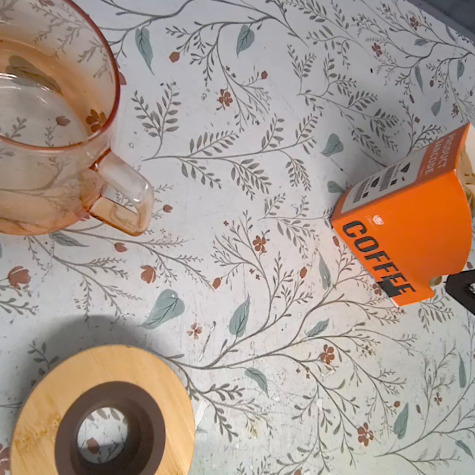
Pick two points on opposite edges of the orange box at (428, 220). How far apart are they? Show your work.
Real span ≈ 9.4 cm
Opposite edges: (396, 163), (457, 271)
Span in pixels = √((457 - 396)² + (271 - 163)²) = 124 px
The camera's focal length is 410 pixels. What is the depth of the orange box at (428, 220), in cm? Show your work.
Distance = focal length × real span / span in pixels = 410 × 9.4 / 124 = 31.1 cm
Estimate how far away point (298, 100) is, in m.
0.371
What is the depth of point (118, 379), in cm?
22.9
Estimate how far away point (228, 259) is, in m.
0.309
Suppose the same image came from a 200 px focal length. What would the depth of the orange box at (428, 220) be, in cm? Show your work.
Distance = focal length × real span / span in pixels = 200 × 9.4 / 124 = 15.2 cm
